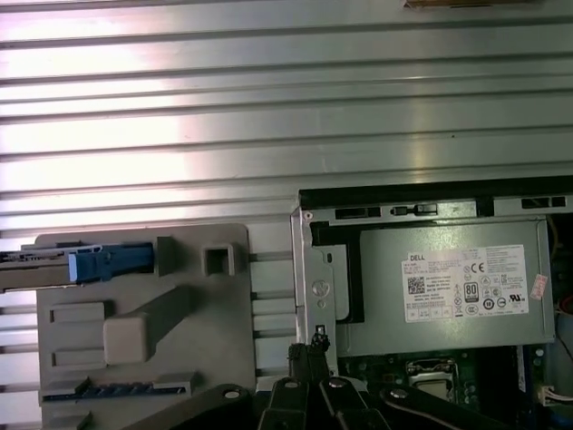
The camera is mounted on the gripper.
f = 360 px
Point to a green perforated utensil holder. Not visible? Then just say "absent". absent
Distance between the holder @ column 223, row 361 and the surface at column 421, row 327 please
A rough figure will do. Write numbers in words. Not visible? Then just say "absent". Two hundred twenty-one millimetres.
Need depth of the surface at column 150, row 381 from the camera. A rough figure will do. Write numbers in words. Three hundred fifty-six millimetres.
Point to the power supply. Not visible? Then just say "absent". column 449, row 288
